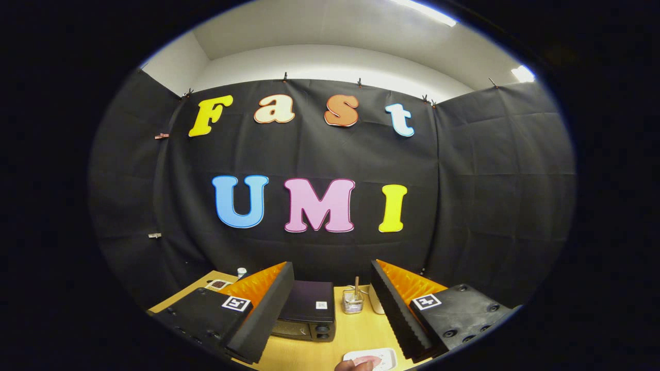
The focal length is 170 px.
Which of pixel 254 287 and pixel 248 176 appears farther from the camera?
pixel 248 176

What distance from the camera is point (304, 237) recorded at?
0.820 meters

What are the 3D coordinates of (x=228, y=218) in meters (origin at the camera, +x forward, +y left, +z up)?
(0.752, 0.557, -0.156)

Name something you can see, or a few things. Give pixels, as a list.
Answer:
- wire basket [352, 301]
- wooden worktop [356, 330]
- plate [389, 358]
- toaster oven [305, 318]

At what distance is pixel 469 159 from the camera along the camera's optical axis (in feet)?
2.537

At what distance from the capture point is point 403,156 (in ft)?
3.071

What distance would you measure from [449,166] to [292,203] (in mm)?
1002

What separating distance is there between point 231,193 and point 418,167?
1089mm

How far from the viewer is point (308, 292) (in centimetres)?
42.7

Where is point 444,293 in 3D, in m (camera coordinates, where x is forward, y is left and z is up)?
(0.061, -0.060, -0.064)

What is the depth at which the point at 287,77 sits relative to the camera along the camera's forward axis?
0.830 m

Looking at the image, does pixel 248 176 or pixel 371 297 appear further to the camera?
pixel 248 176

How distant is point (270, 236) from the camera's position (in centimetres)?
79.1

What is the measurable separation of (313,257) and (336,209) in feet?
1.034

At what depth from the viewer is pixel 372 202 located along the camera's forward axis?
88.6 cm

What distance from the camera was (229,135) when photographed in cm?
75.0

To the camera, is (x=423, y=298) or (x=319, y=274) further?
(x=319, y=274)

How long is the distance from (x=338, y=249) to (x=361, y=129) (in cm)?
76.6
